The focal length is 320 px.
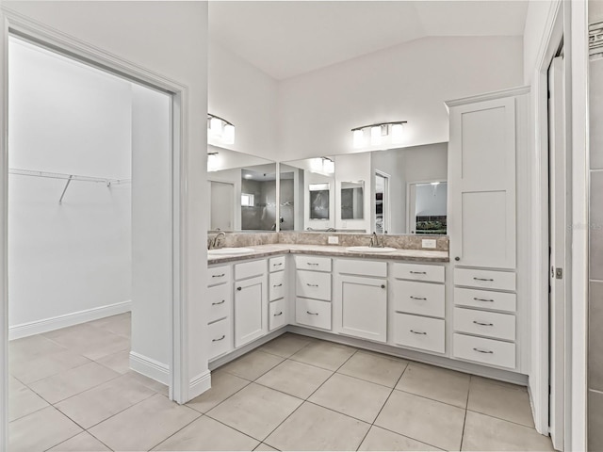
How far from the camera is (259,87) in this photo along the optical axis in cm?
380

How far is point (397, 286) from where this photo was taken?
2639 millimetres

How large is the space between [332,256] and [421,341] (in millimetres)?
1010

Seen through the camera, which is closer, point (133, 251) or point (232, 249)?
point (133, 251)

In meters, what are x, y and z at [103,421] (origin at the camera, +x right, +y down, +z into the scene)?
(-1.15, 1.13, 1.84)

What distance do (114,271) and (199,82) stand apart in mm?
2802

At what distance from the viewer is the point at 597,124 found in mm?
922

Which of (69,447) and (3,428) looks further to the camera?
(69,447)

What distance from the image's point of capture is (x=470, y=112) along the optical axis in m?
2.30

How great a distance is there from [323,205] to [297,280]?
101 cm

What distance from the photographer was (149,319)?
7.57ft

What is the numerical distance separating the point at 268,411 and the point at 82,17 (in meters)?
2.32

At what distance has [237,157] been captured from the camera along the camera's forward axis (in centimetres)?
354

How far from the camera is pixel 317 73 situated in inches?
148

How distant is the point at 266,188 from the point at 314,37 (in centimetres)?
170

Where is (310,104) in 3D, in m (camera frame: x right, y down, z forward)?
(0.11, -1.46, 3.84)

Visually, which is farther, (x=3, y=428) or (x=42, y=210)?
(x=42, y=210)

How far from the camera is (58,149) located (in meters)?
3.38

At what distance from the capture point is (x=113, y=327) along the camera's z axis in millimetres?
3418

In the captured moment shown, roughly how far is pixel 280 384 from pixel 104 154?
332 centimetres

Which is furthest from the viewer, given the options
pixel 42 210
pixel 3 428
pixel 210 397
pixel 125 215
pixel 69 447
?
pixel 125 215

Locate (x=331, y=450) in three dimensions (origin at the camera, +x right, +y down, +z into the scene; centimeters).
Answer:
(15, 114, 161)

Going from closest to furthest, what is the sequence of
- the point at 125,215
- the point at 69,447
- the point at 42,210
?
the point at 69,447 → the point at 42,210 → the point at 125,215
